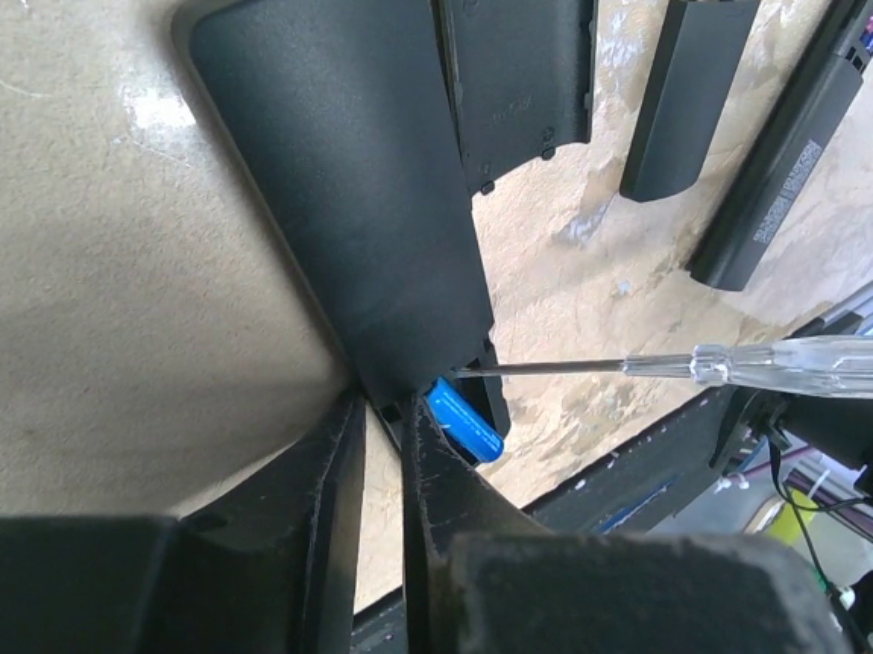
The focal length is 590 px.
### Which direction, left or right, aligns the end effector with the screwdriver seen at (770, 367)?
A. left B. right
B

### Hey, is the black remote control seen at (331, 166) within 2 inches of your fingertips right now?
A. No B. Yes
A

